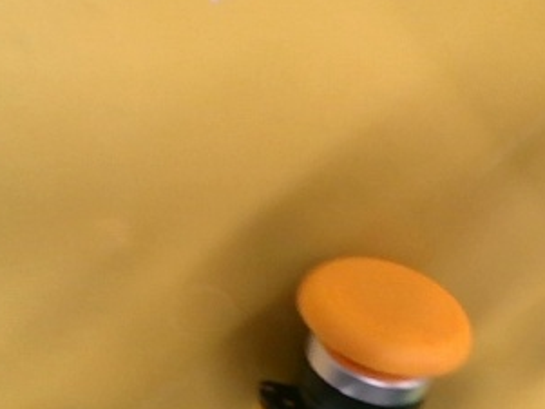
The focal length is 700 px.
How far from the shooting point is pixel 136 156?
157mm

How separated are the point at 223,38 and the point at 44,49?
0.120ft

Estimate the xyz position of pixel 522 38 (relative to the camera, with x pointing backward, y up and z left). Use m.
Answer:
(-0.152, 0.037, -0.055)

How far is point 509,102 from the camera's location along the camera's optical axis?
0.157m

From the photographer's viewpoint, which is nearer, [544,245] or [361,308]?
[361,308]

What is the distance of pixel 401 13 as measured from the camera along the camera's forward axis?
149 millimetres

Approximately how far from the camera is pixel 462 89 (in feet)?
0.510

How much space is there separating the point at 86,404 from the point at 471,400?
103 mm

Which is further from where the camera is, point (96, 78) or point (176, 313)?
point (176, 313)

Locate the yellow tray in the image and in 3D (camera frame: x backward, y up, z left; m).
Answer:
[19,154], at (-0.156, 0.011, 0.054)

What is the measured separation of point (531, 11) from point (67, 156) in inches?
4.16

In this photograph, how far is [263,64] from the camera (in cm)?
15.1

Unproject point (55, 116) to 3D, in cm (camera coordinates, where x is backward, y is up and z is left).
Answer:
(-15.3, 1.8, 4.6)

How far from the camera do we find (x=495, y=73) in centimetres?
15.5

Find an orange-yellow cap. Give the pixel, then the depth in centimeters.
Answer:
(382, 317), 14.4 centimeters

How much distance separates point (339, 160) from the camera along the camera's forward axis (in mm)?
160

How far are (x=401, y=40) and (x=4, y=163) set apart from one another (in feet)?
0.294

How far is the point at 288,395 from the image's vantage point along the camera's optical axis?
0.556 feet
